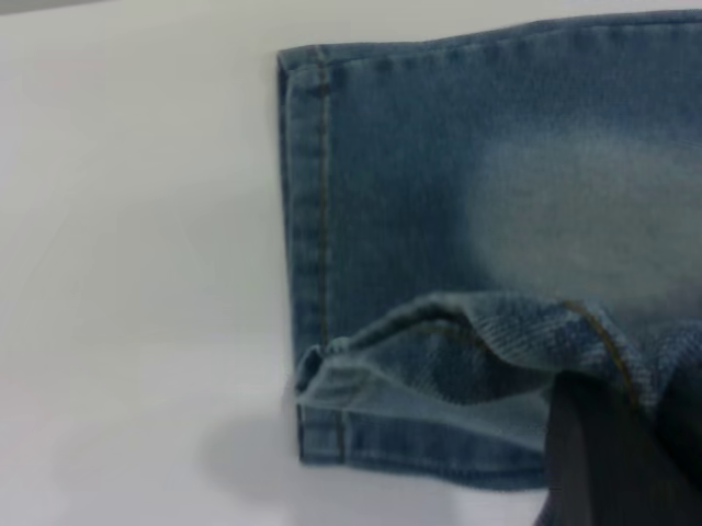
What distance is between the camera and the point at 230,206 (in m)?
0.31

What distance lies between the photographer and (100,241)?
295 millimetres

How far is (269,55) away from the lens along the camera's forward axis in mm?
340

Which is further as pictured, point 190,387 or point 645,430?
point 190,387

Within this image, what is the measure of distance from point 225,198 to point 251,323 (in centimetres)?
6.1

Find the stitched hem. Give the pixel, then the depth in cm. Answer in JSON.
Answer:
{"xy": [318, 219], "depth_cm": 30.5}

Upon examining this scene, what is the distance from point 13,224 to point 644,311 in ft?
0.92

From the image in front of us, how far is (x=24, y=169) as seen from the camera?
1.001 feet

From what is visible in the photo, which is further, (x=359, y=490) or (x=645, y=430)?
(x=359, y=490)

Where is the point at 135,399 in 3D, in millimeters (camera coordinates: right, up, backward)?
(-90, -52, -272)

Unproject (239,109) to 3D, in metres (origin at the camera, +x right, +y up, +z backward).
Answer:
(-0.057, 0.079, -0.326)

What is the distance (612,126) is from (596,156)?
0.02 meters

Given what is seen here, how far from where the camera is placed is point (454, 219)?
309mm

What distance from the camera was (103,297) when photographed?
286 mm

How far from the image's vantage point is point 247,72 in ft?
1.10

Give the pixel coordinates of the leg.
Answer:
[494, 328]

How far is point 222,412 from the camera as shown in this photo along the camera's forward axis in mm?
273
